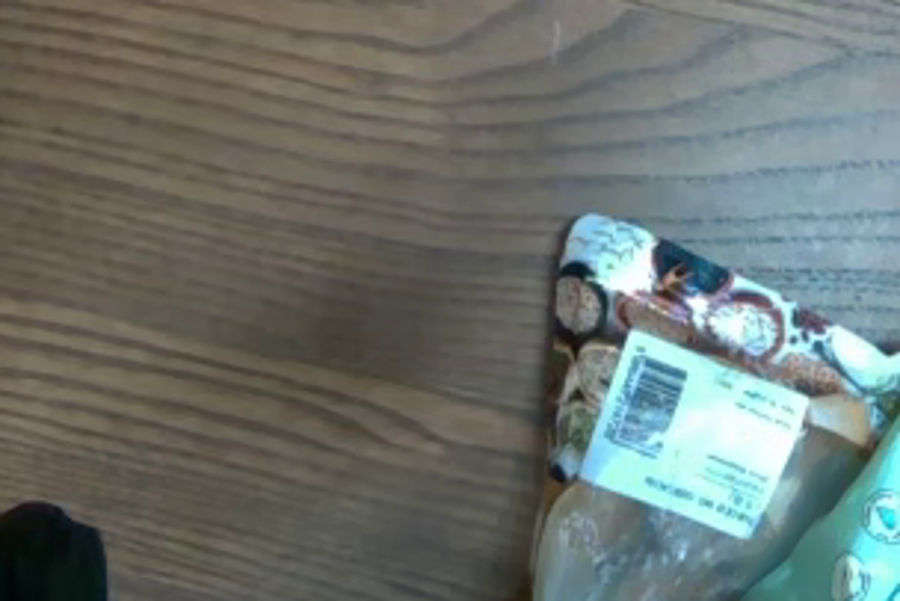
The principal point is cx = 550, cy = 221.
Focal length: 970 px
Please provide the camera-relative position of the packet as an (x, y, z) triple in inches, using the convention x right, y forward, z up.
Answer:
[2.5, 9.4, -2.7]
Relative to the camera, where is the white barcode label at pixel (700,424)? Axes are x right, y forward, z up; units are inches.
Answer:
[1.5, 9.5, -2.0]
